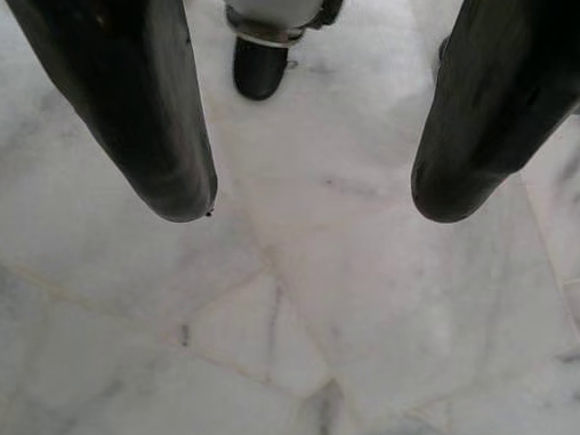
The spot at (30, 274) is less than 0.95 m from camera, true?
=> yes
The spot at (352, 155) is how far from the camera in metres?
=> 0.648
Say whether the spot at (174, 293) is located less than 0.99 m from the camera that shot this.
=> yes
